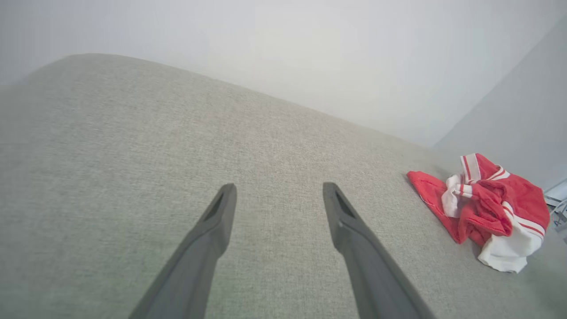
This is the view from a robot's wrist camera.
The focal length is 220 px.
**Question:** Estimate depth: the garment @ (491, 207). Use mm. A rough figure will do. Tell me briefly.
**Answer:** Roughly 268 millimetres from the viewpoint.

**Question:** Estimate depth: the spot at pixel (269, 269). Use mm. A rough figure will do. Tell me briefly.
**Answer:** Roughly 181 millimetres from the viewpoint.

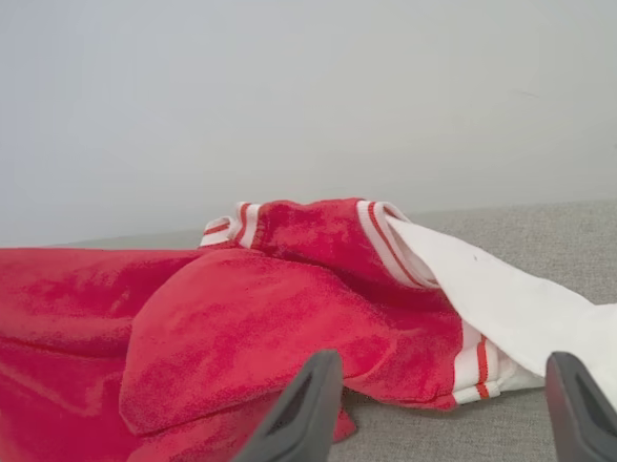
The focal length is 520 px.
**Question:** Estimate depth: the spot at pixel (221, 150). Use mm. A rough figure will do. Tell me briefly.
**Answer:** Roughly 686 millimetres from the viewpoint.

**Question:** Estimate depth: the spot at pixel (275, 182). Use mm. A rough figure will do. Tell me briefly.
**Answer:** Roughly 681 millimetres from the viewpoint.

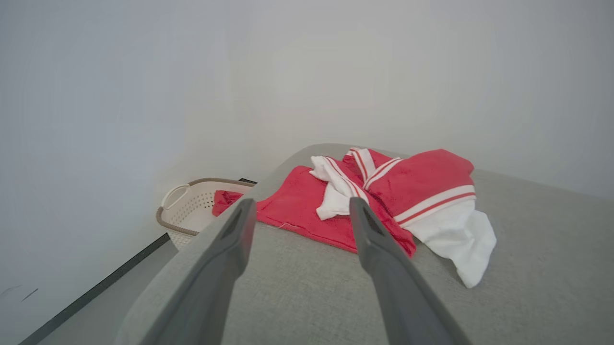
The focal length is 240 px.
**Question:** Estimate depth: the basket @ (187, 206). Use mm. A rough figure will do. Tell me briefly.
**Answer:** Roughly 758 millimetres from the viewpoint.

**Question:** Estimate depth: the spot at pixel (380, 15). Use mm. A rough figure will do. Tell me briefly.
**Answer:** Roughly 552 millimetres from the viewpoint.

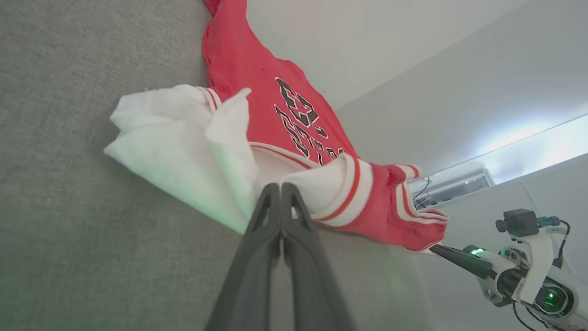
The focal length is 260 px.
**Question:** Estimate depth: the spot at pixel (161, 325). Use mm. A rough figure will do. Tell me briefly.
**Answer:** Roughly 131 millimetres from the viewpoint.

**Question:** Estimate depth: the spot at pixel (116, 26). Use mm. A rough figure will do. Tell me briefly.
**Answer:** Roughly 164 millimetres from the viewpoint.

